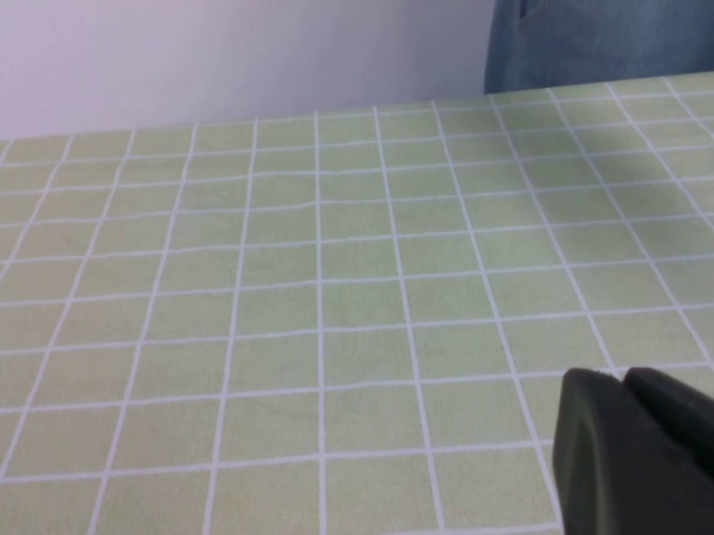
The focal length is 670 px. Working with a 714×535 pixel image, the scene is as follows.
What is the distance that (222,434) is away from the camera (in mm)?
364

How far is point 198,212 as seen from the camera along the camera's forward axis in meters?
0.53

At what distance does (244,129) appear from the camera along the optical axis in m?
0.62

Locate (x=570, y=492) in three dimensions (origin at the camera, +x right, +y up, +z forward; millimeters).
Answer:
(34, -34, 106)

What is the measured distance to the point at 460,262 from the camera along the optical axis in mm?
451

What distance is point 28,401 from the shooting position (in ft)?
1.30

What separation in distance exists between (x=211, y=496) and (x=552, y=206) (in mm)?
306

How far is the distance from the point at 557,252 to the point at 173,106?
1.715ft

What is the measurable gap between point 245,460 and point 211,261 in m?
0.17

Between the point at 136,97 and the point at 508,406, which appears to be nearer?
the point at 508,406

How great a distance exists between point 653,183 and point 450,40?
35.8 centimetres

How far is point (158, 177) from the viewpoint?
1.886ft

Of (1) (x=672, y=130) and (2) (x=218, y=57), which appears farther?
(2) (x=218, y=57)

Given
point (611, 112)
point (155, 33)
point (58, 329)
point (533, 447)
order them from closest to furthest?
point (533, 447) < point (58, 329) < point (611, 112) < point (155, 33)

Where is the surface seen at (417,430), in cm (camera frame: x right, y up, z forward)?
(3.4, -8.1, 35.4)

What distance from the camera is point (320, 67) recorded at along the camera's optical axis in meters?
0.78

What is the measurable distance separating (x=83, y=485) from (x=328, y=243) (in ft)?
0.73

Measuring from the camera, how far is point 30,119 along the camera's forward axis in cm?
79.3

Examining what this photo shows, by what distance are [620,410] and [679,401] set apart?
0.035 ft

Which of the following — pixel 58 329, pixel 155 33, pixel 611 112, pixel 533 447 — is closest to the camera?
pixel 533 447

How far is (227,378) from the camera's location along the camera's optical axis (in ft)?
1.29

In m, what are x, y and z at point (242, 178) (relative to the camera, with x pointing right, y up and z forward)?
(-0.091, 0.081, 0.558)
